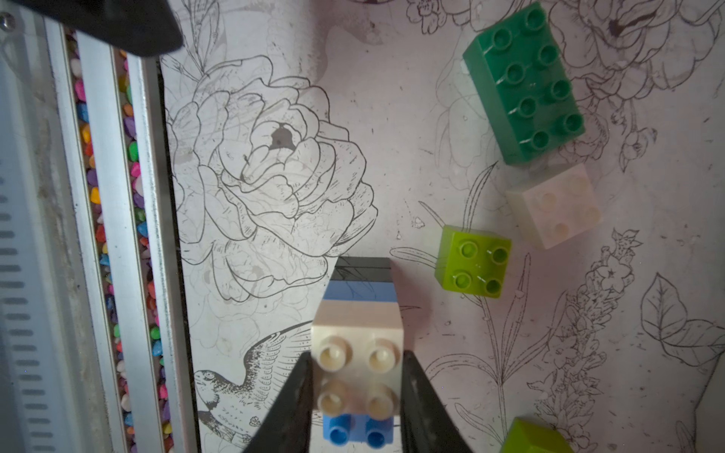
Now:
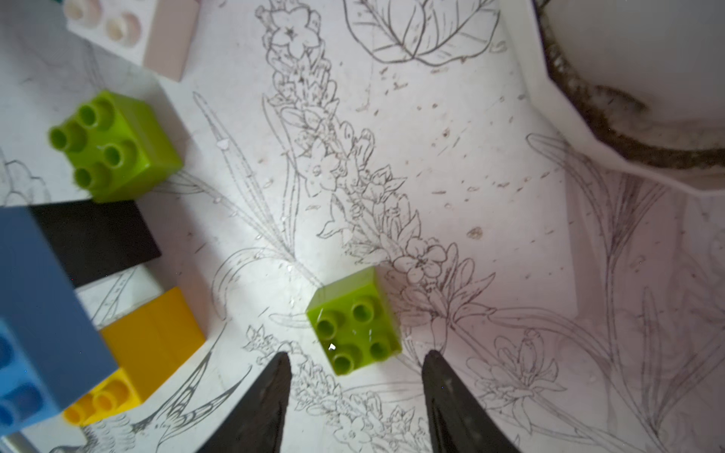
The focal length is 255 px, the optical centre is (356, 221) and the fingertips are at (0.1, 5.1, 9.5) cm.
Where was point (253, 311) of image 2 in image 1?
[448, 393]
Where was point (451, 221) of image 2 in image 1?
[605, 431]
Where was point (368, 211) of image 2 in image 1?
[567, 393]
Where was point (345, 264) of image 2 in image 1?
[529, 410]
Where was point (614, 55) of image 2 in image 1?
out of view
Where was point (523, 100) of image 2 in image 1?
[692, 403]
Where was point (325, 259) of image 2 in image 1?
[519, 398]
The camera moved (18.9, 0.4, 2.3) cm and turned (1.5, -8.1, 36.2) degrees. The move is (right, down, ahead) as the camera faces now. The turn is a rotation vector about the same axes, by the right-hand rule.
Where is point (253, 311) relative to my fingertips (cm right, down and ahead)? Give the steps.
In image 1: (448, 393)
Lens distortion: small
With the camera's turn undone = (448, 393) rotated by (-1.5, 8.1, -36.2) degrees = (589, 310)
Disparity in x = 589 - 253 = 336 px
Pixels from centre = 589 - 356 = 233 px
Depth = (focal length * move right - pixels from centre * move ahead) / disparity = (255 * 18.9 - 233 * 2.3) / 336 = (4819.5 - 535.9) / 336 = 4283.6 / 336 = 12.7 cm
Right of the camera: about -5.1 cm
Down from the camera: about 4.2 cm
From the fingertips = (right, down, depth) - fingertips = (-5.1, 4.2, 12.7) - (0.1, 5.1, 9.5) = (-5.2, -0.9, 3.2) cm
Between the fingers? no
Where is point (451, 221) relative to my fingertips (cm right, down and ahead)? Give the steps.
In image 1: (605, 431)
Lens distortion: small
With the camera's turn undone = (605, 431) rotated by (-1.5, 8.1, -36.2) degrees = (795, 243)
Disparity in x = 795 - 451 = 344 px
Pixels from centre = 795 - 356 = 439 px
Depth = (focal length * move right - pixels from centre * move ahead) / disparity = (255 * 18.9 - 439 * 2.3) / 344 = (4819.5 - 1009.7) / 344 = 3809.8 / 344 = 11.1 cm
Right of the camera = (x - centre x) * depth / focal length = (451 - 356) * 11.1 / 255 = 4.1 cm
Down from the camera = (y - centre y) * depth / focal length = (221 - 221) * 11.1 / 255 = 0.0 cm
From the fingertips = (right, down, depth) - fingertips = (4.1, 0.0, 11.1) - (0.1, 5.1, 9.5) = (4.0, -5.1, 1.6) cm
Between the fingers? no
